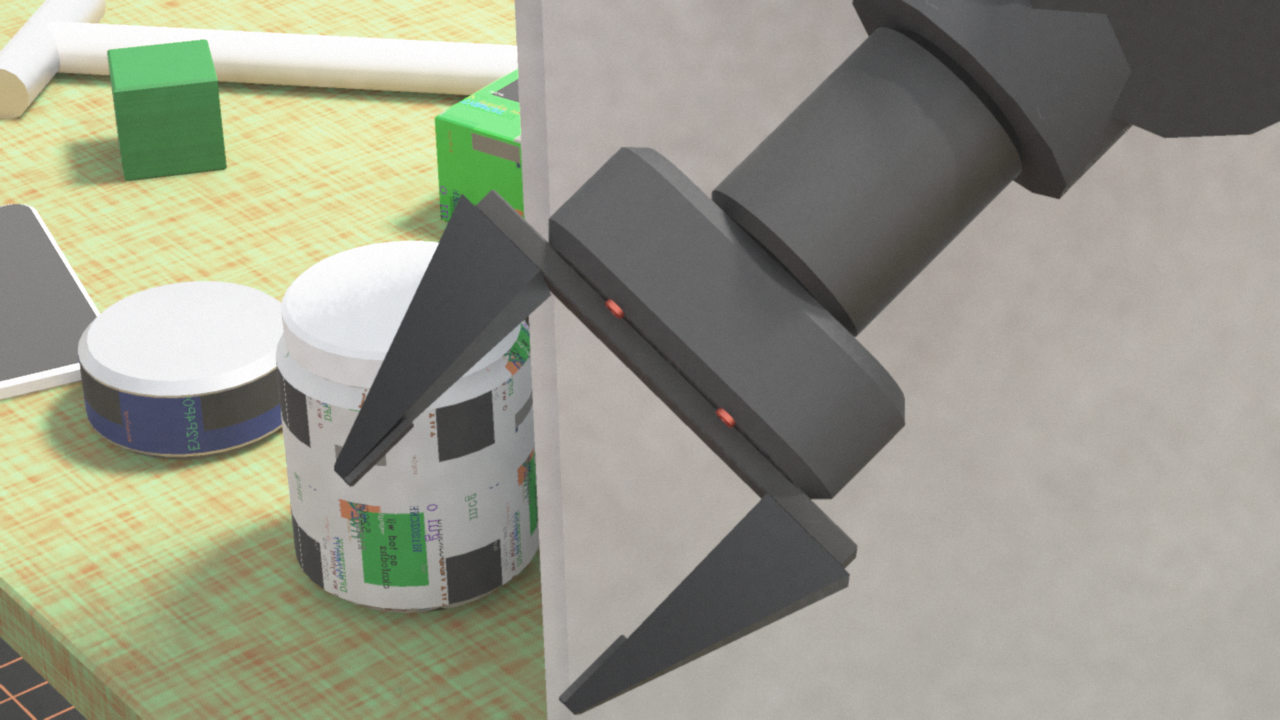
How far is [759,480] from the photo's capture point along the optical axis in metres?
0.593

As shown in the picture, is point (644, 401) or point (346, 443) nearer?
point (346, 443)

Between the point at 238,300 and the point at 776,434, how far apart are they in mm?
532

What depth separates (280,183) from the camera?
49.09 inches

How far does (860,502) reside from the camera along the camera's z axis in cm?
79.9

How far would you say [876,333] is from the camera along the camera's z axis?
2.526 feet

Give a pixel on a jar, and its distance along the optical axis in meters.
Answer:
(435,481), 0.926 meters

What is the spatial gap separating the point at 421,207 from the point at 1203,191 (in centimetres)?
54.6

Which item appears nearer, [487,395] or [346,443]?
[346,443]

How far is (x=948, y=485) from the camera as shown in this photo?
79.3cm

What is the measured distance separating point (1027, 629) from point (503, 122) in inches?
17.39

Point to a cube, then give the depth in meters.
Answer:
(167, 109), 1.237 meters

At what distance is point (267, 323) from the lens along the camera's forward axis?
1066mm

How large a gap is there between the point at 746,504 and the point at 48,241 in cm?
48.6

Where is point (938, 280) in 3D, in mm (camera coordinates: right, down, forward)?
(82, -22, 759)

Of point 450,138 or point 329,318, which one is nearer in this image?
point 329,318

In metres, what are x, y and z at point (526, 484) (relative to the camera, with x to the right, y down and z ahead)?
(-0.039, 0.043, 0.958)

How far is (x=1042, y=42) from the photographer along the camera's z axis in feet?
1.917

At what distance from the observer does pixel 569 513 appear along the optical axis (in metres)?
0.811
